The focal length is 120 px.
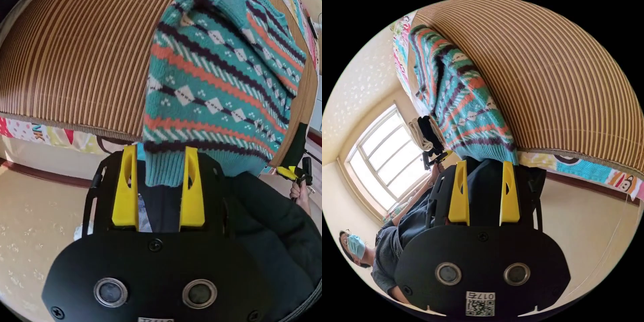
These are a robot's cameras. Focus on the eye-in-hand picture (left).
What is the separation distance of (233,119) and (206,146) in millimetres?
91

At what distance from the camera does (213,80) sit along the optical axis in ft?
0.61

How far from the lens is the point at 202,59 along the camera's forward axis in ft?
0.53

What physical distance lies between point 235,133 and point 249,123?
0.06 metres

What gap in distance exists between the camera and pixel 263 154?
14.05 inches

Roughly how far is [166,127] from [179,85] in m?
0.07

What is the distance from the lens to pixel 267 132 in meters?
0.31

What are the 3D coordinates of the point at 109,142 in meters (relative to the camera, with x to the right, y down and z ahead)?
(-0.096, -0.034, 0.218)

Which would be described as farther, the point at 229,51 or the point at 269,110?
the point at 269,110

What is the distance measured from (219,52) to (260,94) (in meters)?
0.17

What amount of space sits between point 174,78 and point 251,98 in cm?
20.6

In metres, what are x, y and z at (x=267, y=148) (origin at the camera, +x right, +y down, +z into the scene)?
(0.389, -0.036, 0.349)

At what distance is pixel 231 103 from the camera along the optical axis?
21.9 cm

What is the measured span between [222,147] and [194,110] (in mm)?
120

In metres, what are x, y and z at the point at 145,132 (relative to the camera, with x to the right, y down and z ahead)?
(-0.024, -0.045, 0.190)

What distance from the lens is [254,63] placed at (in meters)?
0.18

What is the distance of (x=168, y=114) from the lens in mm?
189

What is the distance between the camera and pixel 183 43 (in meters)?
0.14

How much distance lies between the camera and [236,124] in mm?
249
